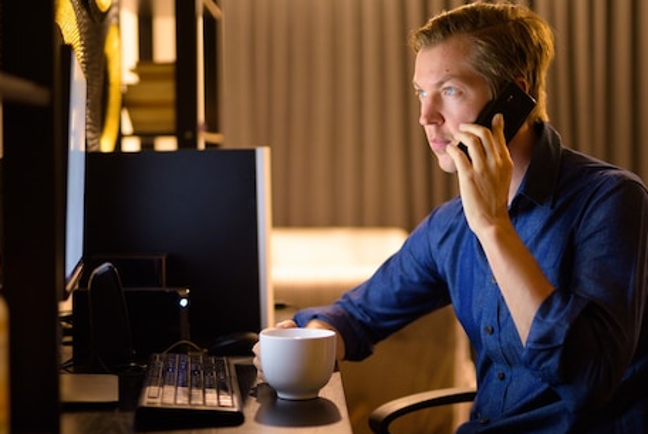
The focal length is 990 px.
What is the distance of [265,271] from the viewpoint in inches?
74.3

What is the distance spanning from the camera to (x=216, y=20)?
3.71 meters

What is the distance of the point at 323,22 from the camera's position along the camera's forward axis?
4.35 meters

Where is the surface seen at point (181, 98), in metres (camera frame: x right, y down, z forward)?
(-0.41, -0.34, 2.85)

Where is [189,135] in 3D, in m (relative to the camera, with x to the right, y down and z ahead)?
(-0.38, -0.23, 2.83)

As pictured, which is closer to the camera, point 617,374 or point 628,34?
point 617,374

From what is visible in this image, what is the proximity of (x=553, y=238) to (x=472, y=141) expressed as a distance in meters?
0.19

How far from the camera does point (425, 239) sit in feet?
5.83

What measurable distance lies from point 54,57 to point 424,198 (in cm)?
347

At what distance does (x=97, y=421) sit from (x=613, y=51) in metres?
3.69

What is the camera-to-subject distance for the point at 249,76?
172 inches

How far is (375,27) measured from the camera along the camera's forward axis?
14.3ft

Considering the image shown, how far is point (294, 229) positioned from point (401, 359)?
1.80 m

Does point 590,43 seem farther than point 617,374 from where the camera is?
Yes

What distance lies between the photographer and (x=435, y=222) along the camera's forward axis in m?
1.78

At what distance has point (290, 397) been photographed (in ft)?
4.39

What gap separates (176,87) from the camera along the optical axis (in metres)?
2.84

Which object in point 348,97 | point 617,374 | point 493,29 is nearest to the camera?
point 617,374

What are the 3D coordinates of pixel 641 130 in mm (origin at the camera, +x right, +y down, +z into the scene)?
(1409, -384, 4374)

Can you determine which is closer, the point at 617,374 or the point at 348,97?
the point at 617,374

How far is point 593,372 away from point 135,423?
0.59 m

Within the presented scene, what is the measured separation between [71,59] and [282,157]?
299 cm

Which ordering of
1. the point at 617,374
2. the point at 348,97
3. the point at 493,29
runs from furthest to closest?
the point at 348,97 → the point at 493,29 → the point at 617,374
